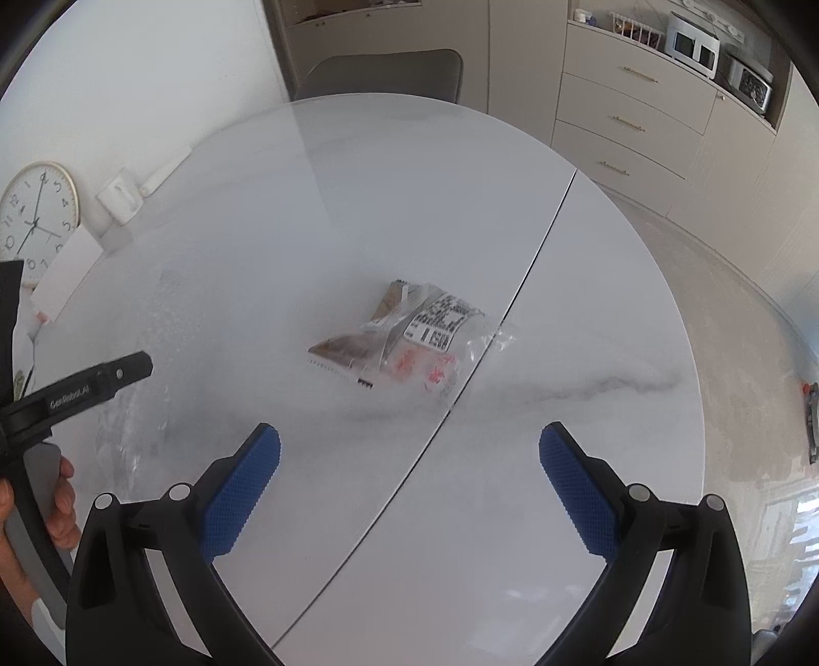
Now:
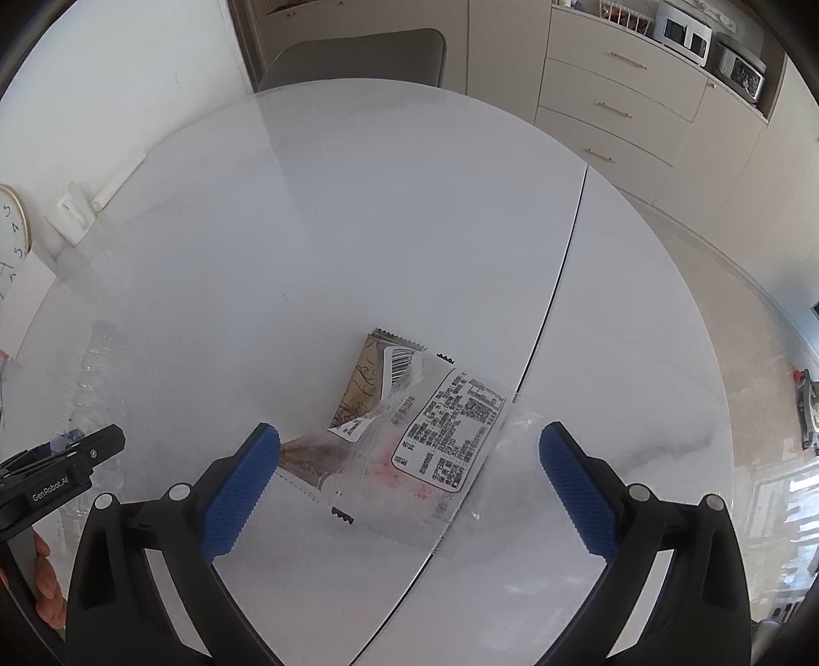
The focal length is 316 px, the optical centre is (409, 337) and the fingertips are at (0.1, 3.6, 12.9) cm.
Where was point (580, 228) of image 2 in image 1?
[561, 219]
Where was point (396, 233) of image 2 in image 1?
[410, 218]
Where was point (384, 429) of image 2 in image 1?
[400, 321]
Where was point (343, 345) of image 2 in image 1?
[367, 291]
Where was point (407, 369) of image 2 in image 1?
[418, 293]
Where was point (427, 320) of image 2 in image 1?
[432, 275]
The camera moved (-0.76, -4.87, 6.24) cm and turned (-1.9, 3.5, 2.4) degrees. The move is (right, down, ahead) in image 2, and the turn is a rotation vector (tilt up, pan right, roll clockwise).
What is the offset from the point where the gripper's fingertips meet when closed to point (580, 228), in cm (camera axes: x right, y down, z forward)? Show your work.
Match in image 1: (561, 219)
Lens distortion: large, but it has little effect on this depth
Without the rotation = (561, 219) rotated by (1.9, -3.5, -2.4) degrees = (535, 204)
Parallax in x = 535 - 580 = -45 px
Pixels from centre = 535 - 409 = 126 px
Depth = (focal length * move right - pixels from centre * move ahead) / parallax = (316 * (-0.76) - 126 * 6.24) / (-45) = (-240.16 - 786.24) / (-45) = -1026.4 / (-45) = 22.8 cm
Right of the camera: about 14.4 cm
Down from the camera: about -9.3 cm
From the fingertips = (right, down, depth) - fingertips = (14.4, -9.3, 22.8) - (0.1, 3.6, 12.9) = (14.3, -12.9, 9.9) cm
Is that point where the fingertips would close? no
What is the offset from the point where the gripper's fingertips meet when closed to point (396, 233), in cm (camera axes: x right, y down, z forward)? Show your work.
Match in image 1: (410, 218)
Lens distortion: too large to triangulate
Depth by eye: about 22.3 cm
Right of the camera: about -1.0 cm
Down from the camera: about -7.6 cm
From the fingertips = (right, down, depth) - fingertips = (-1.0, -7.6, 22.3) - (0.1, 3.6, 12.9) = (-1.1, -11.2, 9.4) cm
Is that point where the fingertips would close? no
